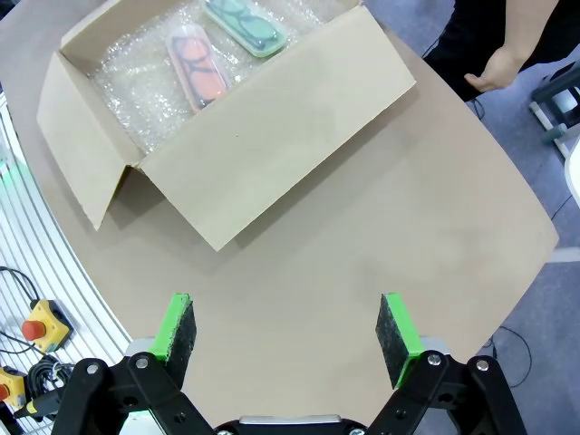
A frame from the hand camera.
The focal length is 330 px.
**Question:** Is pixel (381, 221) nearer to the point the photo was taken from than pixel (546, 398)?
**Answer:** yep

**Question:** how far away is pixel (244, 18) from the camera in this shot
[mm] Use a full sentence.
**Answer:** The estimated depth of pixel (244, 18) from the camera is 427 millimeters.

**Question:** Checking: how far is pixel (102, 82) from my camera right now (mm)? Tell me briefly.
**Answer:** The camera sees pixel (102, 82) at a depth of 431 millimeters.

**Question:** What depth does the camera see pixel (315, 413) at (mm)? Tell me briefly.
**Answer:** Pixel (315, 413) is at a depth of 392 millimeters.

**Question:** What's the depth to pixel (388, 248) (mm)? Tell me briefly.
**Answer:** The depth at pixel (388, 248) is 417 millimeters.

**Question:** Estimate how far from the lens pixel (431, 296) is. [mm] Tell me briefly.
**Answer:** In camera coordinates, pixel (431, 296) has a depth of 411 millimeters.

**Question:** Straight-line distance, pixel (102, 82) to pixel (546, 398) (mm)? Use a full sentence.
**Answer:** A string stretched from pixel (102, 82) to pixel (546, 398) would measure 2141 millimeters.

